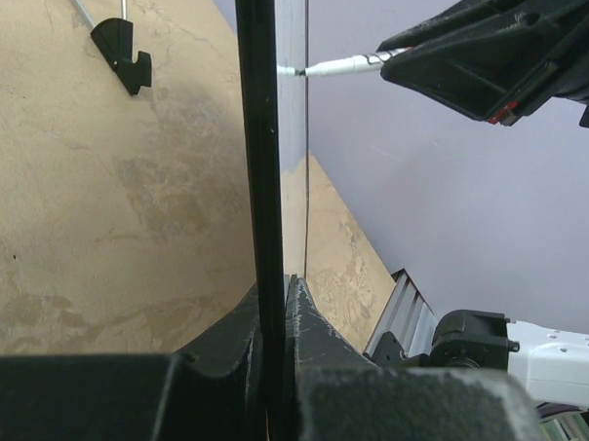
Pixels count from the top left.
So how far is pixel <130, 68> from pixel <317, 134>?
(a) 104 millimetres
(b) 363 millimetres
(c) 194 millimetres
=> (b)
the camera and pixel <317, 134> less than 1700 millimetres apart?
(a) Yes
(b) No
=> (a)
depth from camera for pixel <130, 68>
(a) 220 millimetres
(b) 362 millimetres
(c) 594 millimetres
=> (b)
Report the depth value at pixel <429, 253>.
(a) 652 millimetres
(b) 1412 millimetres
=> (a)
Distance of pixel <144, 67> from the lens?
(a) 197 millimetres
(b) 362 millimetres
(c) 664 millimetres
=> (b)
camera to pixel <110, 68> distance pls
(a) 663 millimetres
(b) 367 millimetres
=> (b)
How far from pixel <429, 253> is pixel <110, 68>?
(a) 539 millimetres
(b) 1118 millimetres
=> (a)
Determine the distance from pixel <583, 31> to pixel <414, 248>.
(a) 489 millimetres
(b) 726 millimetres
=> (a)
